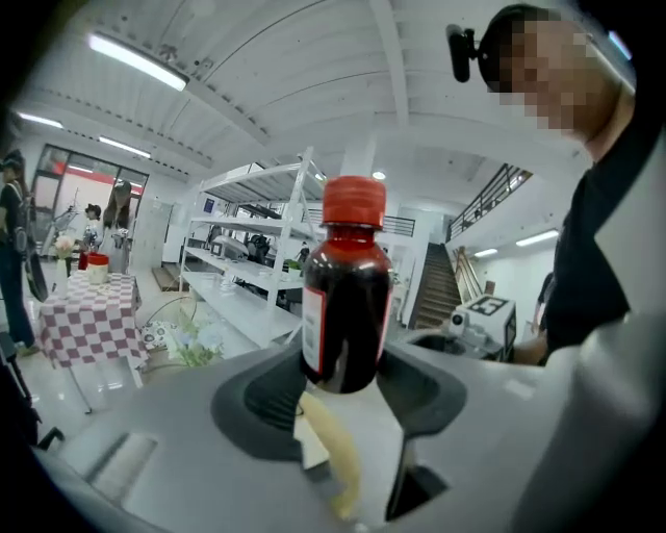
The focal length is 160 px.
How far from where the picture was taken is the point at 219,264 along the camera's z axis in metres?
1.256

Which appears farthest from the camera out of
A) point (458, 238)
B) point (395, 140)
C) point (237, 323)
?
point (458, 238)

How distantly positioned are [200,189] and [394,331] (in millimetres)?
3859

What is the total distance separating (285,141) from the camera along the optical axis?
5.873 feet

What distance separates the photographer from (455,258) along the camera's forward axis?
15.413 ft

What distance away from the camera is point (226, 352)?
127.2 centimetres

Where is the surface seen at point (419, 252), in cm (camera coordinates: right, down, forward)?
(166.9, -28.3, 301.0)

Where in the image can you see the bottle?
(347,296)

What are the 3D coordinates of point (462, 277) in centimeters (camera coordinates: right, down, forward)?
(359.2, 32.7, 385.8)

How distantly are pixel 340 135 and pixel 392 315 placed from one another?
11.812ft

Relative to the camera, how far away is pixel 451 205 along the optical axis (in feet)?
21.063

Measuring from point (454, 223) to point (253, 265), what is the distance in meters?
7.220

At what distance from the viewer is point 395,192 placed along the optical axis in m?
7.201

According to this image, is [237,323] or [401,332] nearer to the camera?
[237,323]

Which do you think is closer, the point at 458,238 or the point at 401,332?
the point at 401,332

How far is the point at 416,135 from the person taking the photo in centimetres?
118.3

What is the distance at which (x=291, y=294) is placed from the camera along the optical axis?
5.699 ft

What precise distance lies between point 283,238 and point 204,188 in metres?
1.862
